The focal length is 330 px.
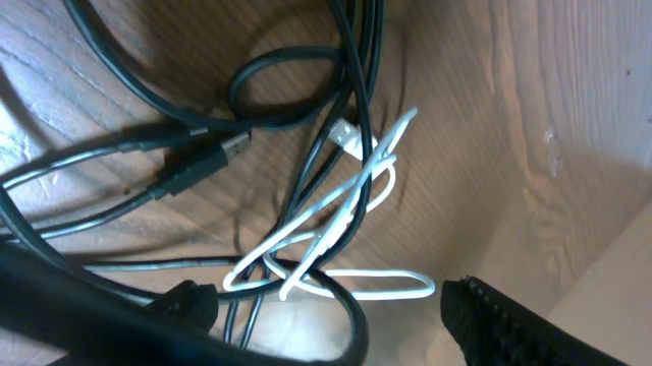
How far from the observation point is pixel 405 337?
35.2 cm

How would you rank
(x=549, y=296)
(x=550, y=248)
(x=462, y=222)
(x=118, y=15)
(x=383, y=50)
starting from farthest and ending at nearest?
1. (x=549, y=296)
2. (x=550, y=248)
3. (x=462, y=222)
4. (x=383, y=50)
5. (x=118, y=15)

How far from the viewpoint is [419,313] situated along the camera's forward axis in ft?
1.12

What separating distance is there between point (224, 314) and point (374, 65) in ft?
0.55

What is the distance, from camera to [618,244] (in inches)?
25.86

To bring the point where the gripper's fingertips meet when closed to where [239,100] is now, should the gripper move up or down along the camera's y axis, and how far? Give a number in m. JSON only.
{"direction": "up", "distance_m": 0.070}

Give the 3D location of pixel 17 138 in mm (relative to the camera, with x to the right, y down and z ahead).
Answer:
(-105, -15, 110)

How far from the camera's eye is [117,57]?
0.373 ft

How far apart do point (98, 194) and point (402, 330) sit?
30.8 centimetres

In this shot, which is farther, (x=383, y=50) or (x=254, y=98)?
(x=383, y=50)

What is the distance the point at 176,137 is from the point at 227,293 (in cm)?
9.6

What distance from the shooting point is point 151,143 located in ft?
0.43

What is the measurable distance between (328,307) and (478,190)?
16.0 cm

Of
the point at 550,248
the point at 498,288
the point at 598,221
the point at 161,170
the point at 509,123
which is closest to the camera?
the point at 161,170

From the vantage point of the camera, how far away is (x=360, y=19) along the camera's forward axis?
153 mm

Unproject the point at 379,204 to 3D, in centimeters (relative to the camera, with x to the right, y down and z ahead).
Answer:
(3.4, 1.4, 22.4)

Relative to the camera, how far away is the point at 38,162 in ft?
0.38

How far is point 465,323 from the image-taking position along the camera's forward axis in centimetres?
9.8

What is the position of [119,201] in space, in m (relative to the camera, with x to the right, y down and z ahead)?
(-0.087, 0.008, 0.137)

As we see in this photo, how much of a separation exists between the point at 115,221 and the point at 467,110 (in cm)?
21.3

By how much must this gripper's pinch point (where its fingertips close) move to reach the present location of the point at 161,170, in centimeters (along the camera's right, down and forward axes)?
(-7.0, -3.9, 4.5)

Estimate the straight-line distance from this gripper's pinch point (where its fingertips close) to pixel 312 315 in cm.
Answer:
16.7

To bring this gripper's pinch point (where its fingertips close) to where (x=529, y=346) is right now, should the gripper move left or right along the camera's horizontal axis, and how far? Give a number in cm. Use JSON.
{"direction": "right", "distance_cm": 4.3}

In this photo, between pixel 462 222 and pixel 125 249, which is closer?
pixel 125 249

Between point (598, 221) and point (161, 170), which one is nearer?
point (161, 170)

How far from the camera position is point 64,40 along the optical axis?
0.10 metres

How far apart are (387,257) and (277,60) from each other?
0.18 meters
